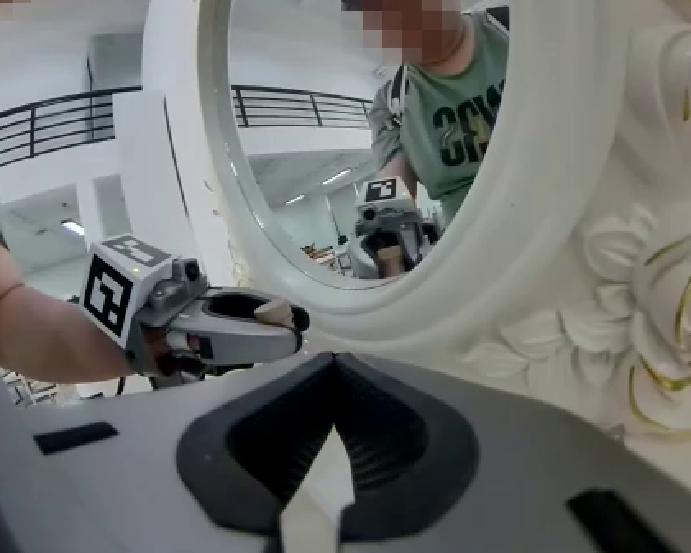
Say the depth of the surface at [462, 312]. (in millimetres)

about 148 millimetres

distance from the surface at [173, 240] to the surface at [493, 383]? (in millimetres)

about 1192 millimetres

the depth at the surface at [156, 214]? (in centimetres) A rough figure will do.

about 90 centimetres

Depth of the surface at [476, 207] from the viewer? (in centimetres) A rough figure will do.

about 12 centimetres

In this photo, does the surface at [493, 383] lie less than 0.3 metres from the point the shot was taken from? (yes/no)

yes

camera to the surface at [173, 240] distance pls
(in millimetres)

about 948 millimetres

